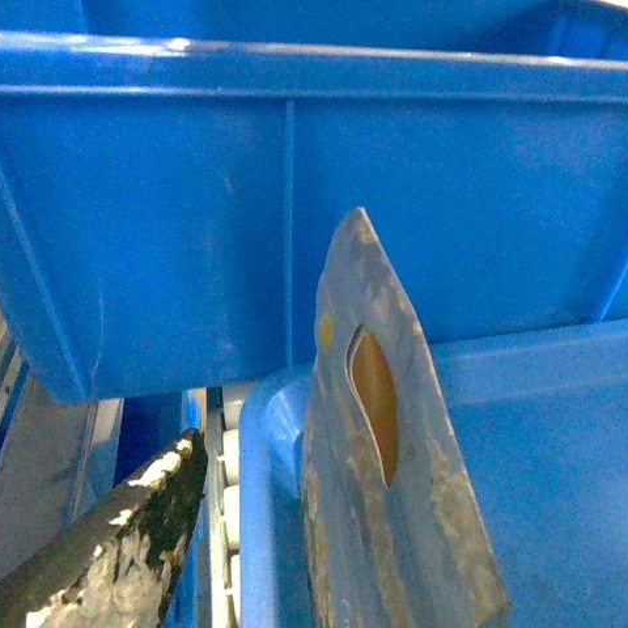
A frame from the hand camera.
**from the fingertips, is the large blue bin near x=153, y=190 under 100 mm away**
No.

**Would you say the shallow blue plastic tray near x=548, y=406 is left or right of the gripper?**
right

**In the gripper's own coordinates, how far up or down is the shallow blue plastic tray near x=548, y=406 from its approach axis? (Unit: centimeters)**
down 12.6

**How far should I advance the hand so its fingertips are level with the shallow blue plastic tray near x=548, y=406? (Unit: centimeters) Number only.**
16.4

